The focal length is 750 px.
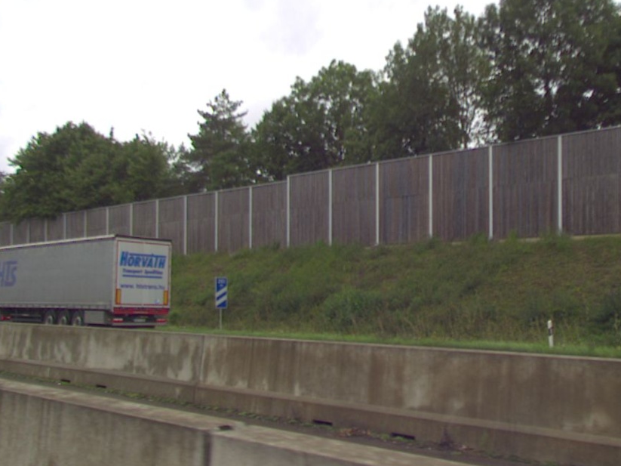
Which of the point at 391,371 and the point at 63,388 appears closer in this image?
the point at 391,371

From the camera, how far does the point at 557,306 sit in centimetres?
2897

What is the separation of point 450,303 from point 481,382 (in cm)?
2576

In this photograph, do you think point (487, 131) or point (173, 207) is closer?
point (487, 131)

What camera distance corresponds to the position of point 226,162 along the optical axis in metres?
57.3

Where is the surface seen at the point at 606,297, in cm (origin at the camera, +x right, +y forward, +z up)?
(1162, 2854, -242)

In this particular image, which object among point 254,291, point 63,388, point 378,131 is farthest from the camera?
point 378,131

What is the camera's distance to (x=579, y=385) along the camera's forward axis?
6.05m

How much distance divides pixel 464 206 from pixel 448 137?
4552 millimetres

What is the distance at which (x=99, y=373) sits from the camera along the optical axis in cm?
1170

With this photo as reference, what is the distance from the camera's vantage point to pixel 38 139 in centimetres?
7914

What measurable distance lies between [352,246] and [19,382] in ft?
103

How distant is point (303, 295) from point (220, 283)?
8.65 meters

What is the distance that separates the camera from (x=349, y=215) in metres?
46.3

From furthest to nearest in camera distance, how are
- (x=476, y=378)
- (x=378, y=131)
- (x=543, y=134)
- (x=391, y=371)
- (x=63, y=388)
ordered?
1. (x=378, y=131)
2. (x=543, y=134)
3. (x=63, y=388)
4. (x=391, y=371)
5. (x=476, y=378)

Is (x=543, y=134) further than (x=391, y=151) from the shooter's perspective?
No

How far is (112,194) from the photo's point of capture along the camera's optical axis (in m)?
67.9

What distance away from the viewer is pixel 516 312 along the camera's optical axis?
3006cm

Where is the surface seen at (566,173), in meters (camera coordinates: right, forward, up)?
(12.41, 35.70, 2.82)

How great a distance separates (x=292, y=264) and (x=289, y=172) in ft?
35.2

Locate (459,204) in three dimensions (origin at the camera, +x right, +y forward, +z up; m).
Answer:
(8.09, 40.25, 1.49)

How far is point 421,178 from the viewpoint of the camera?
4219 cm

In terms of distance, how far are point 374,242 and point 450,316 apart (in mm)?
13411
